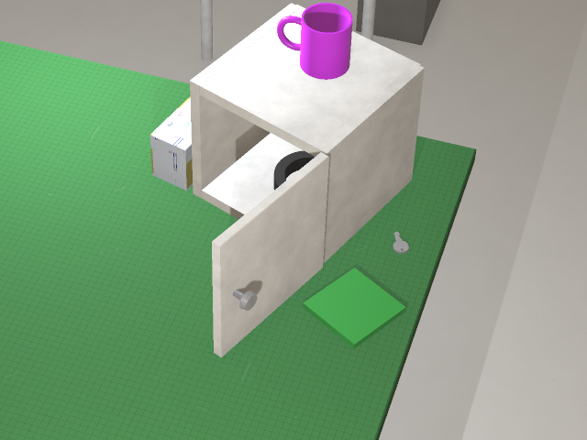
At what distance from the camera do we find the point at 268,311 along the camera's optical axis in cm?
210.2

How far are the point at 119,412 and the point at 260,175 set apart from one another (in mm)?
478

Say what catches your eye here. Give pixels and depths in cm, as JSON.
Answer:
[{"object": "mug", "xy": [322, 39], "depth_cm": 208.8}]

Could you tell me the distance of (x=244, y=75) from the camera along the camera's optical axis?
2.14 m

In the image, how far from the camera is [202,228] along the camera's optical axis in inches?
87.87

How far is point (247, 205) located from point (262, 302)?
21.9 centimetres

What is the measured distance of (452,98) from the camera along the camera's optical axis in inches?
138.83

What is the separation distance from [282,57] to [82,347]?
0.50 m

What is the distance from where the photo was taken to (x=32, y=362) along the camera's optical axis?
2043 mm

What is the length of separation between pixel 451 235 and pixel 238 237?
4.411ft

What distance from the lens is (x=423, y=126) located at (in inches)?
136.00

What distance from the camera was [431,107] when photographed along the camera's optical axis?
3501 mm

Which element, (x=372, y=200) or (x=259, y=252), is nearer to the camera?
(x=259, y=252)

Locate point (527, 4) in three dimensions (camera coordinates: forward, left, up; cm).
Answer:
(379.5, -59.1, 54.5)

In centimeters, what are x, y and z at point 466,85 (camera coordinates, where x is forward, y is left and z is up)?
(356.1, -40.9, 31.8)

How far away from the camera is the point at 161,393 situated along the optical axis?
6.597 ft

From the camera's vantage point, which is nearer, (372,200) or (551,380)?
(372,200)

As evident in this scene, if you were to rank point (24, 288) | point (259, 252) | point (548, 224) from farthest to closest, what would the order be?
point (548, 224), point (24, 288), point (259, 252)
